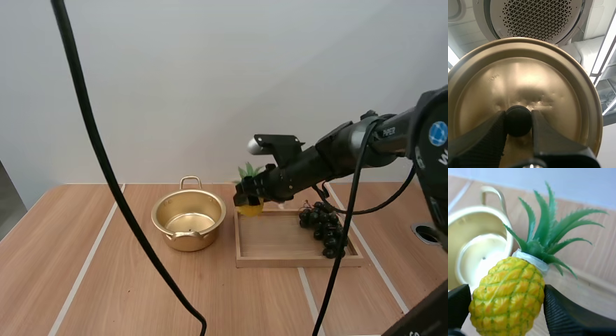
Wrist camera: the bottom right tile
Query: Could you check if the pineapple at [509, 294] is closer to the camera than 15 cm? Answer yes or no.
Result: yes
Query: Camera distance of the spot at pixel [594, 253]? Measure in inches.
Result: 9.3 in or so.
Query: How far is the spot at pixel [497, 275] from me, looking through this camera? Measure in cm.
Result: It's 9.3 cm away.
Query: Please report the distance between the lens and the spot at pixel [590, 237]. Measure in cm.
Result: Roughly 25.1 cm from the viewpoint.
